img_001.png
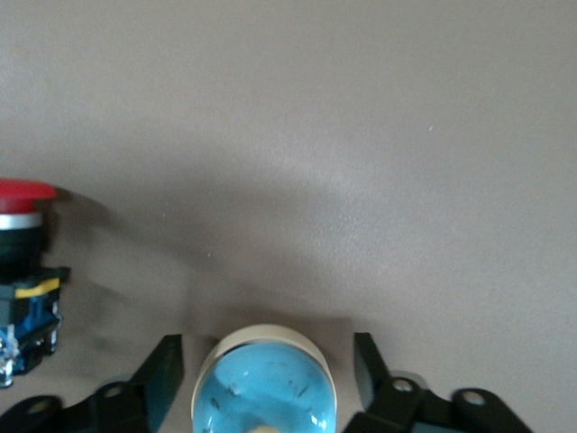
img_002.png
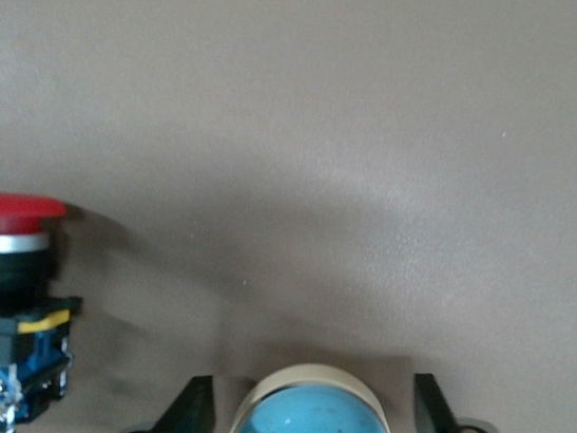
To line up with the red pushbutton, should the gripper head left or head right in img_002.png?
Left.
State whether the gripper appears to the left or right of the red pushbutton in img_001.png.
Right.
